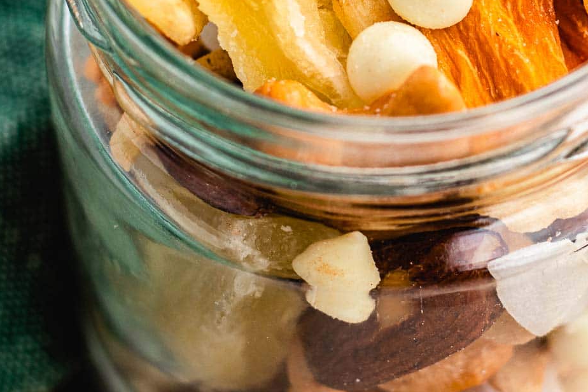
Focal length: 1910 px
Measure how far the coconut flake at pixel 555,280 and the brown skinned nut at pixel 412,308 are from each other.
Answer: 0.6 in
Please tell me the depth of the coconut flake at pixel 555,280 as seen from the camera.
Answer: 7.6 in
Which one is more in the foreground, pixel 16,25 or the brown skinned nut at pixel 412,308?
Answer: the brown skinned nut at pixel 412,308
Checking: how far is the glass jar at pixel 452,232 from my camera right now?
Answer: 7.3 in
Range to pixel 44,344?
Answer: 9.4 in
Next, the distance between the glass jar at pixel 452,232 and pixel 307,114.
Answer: 0.8 in
